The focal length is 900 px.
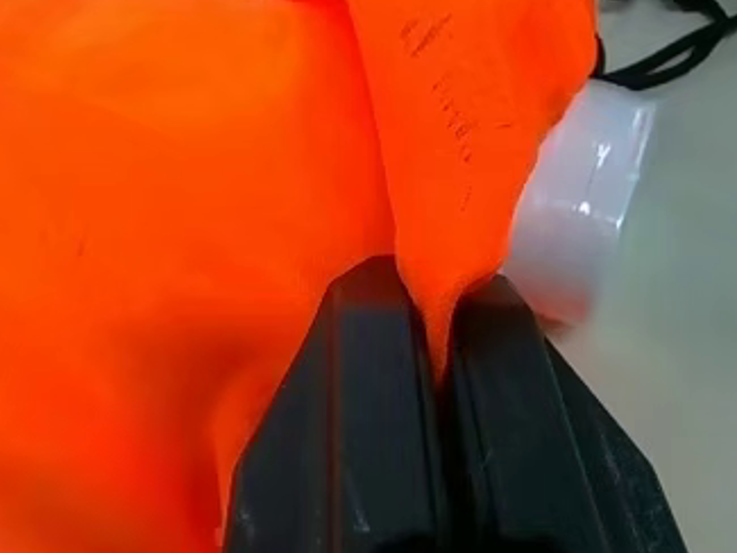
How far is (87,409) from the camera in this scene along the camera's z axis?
10.0 cm

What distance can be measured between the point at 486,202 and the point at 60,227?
0.166ft

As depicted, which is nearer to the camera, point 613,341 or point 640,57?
point 613,341

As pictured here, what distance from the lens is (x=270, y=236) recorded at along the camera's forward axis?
0.101m

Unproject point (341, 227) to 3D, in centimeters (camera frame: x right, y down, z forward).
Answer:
(-0.3, -0.6, 10.1)

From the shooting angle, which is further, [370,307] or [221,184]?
[221,184]

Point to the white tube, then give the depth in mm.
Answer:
(581, 205), 106 mm

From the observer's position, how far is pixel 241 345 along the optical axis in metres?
0.099

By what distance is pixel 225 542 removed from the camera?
0.204 feet

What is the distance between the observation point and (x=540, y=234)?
10.5 centimetres

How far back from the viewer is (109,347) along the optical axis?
101mm

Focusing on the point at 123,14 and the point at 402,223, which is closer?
the point at 402,223

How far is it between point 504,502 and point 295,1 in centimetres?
8.7

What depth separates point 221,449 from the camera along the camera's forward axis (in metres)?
0.100

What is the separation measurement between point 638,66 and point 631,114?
0.057m

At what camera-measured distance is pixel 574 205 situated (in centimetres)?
10.6

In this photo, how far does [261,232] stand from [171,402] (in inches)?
0.85

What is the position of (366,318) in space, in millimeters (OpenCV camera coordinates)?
(0, 4, 77)
